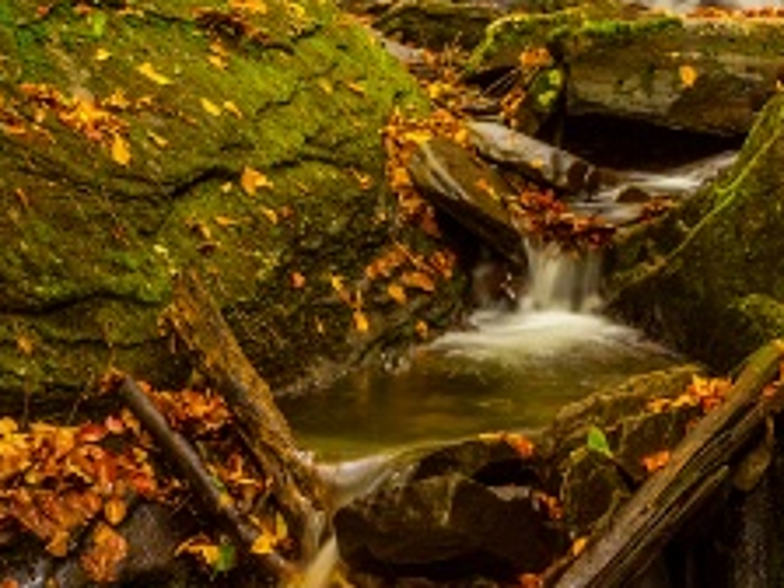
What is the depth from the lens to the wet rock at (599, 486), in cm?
456.6
